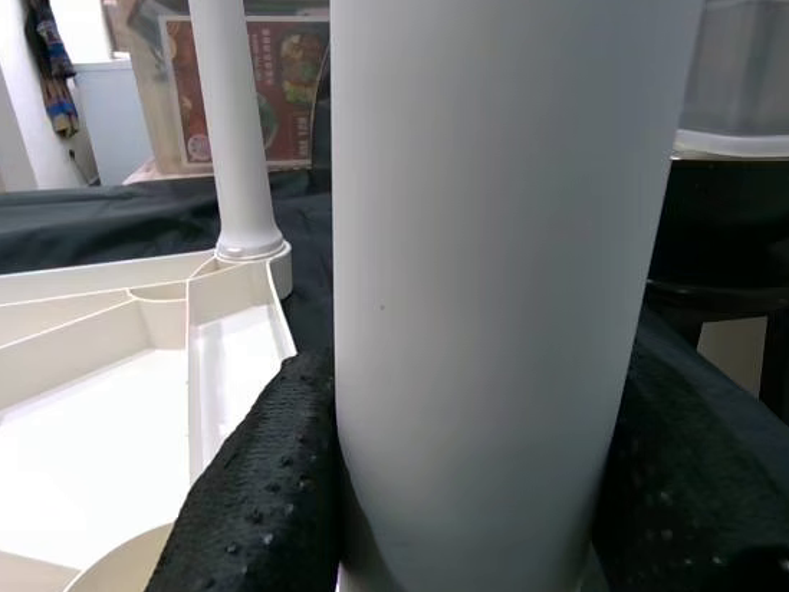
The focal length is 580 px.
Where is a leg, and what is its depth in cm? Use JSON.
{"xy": [495, 255], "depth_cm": 5.8}
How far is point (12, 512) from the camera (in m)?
0.24
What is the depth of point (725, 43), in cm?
42.5
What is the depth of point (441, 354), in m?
0.06
